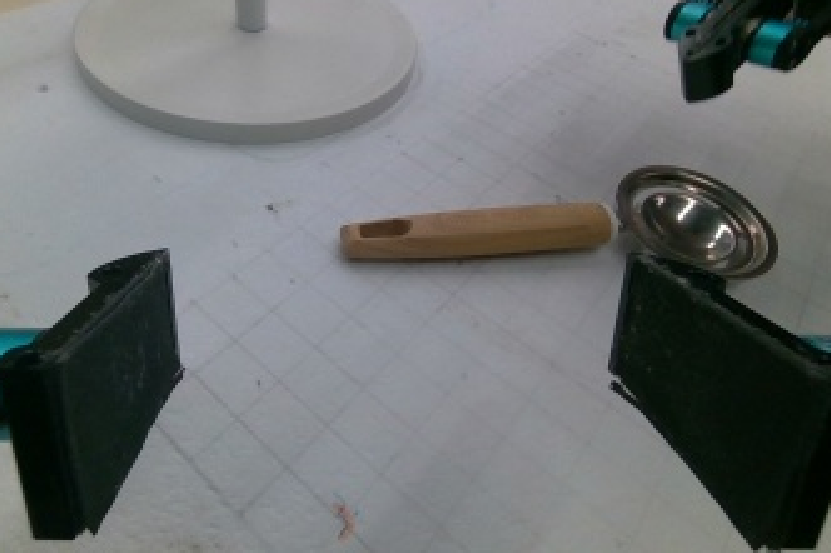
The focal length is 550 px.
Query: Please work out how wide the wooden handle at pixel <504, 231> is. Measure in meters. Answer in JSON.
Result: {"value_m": 0.018}
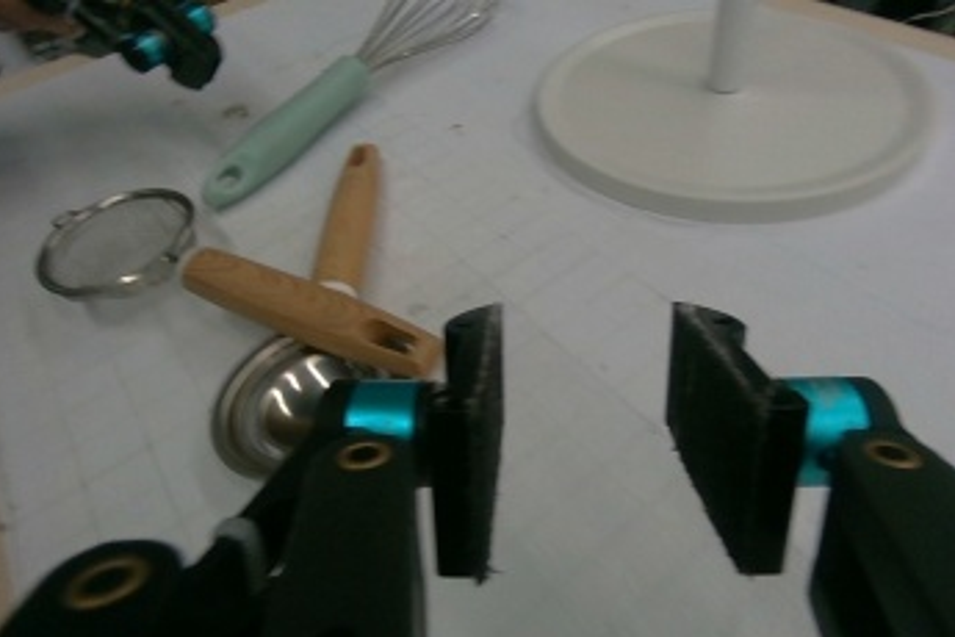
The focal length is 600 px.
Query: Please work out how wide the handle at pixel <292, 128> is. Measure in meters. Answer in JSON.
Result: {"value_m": 0.025}
